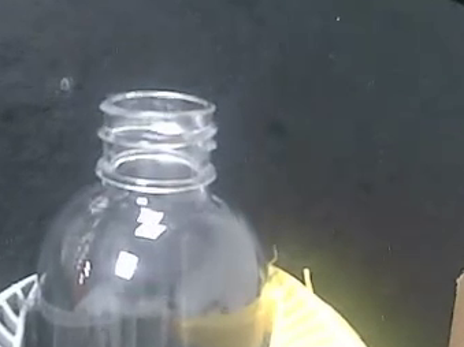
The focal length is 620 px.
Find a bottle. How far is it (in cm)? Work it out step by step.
Location: (147, 308)
Edge pixels: (33, 301), (258, 301)
Size in pixels = 258 - 33 = 225 px
Physical size ~ 3.9 cm
Distance from the camera = focal length * physical size / size in pixels = 620 * 3.9 / 225 = 10.7 cm
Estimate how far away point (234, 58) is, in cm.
33.3
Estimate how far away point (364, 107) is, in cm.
32.1
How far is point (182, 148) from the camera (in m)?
0.10
